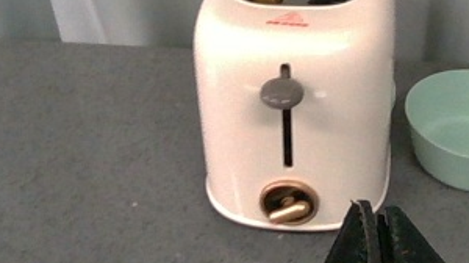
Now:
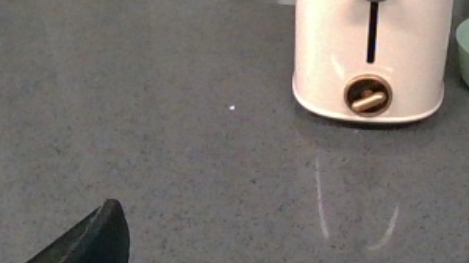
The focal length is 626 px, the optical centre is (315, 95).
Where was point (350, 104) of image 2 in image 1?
[268, 214]
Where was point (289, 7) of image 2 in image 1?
hidden
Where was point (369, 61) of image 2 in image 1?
[287, 165]
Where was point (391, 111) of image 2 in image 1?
[319, 218]
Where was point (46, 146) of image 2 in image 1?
out of view
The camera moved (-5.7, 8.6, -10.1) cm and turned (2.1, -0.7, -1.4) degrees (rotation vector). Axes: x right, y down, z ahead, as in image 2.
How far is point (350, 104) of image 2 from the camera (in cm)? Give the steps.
Same point in image 1: (268, 214)
Lens distortion: small
Without the rotation = (268, 214) rotated by (-2.1, 0.7, 1.4) degrees = (272, 237)
Parallax in y = 237 - 104 = 133 px
Pixels from centre = 237 - 95 = 142 px
Depth = (focal length * move down - pixels from centre * move ahead) / parallax = (626 * 8.6 - 142 * (-10.1)) / 133 = (5383.6 - (-1434.2)) / 133 = 6817.8 / 133 = 51.3 cm
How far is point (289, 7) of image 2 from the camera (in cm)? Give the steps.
Same point in image 1: hidden, so can't triangulate
Depth by eye: about 77.4 cm
